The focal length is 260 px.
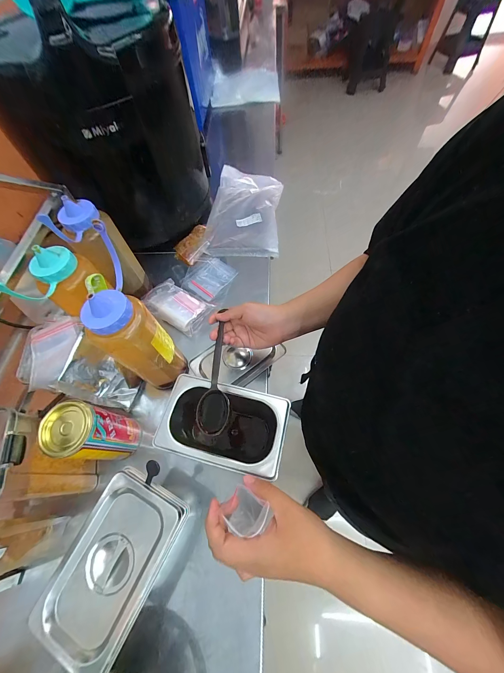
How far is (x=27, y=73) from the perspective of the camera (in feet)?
1.233

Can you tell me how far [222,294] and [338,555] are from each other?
487 mm

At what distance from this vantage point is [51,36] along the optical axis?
0.332 metres

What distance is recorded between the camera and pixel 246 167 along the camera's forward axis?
4.665 feet

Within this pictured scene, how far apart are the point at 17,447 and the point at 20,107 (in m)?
0.530

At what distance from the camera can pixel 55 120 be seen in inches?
17.25

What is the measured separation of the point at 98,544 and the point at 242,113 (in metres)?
1.394

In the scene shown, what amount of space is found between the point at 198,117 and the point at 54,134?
2.599 feet

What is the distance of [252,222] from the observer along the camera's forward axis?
656 millimetres

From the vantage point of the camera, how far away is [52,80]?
38.3 centimetres

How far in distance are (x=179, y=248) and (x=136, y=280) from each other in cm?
15.5

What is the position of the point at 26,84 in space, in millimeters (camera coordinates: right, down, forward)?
(-336, -377, 389)

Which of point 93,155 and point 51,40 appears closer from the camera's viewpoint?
point 51,40

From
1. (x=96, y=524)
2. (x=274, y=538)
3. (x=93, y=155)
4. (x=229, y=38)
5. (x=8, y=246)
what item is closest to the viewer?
(x=274, y=538)

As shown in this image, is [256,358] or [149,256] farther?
[149,256]

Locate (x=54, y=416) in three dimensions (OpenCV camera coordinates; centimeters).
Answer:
(-25.7, 10.4, 34.0)

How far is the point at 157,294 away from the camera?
1.895ft

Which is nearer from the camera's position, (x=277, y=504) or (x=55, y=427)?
(x=277, y=504)

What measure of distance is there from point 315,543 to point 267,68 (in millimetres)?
1500

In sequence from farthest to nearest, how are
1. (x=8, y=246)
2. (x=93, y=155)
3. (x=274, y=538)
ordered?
1. (x=8, y=246)
2. (x=93, y=155)
3. (x=274, y=538)

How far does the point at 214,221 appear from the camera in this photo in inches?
26.42

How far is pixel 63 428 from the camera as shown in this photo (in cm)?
34.4

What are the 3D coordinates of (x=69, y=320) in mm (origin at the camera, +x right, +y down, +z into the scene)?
(-299, -26, 427)
